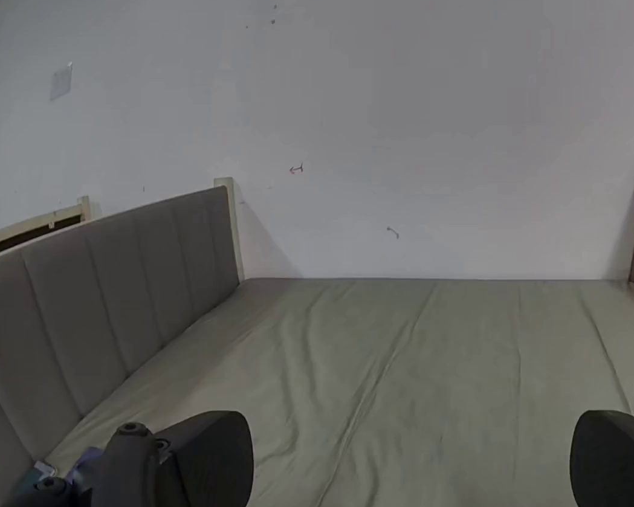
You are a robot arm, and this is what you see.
Please tell me the depth of the spot at <480, 359> as seen from the camera. I need it in centimetres. Round it. Answer in JSON. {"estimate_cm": 64}
Estimate depth: the spot at <262, 492>. I need it in centimetres. Round it. Answer in JSON. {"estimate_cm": 41}
Give me the depth of the spot at <400, 99>. I need it in centimetres. Round it. Answer in JSON. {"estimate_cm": 101}
Give the 3D distance separating the spot at <480, 359> and the spot at <262, 127>. I need it in centimetres. Round it. Answer in JSON. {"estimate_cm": 100}
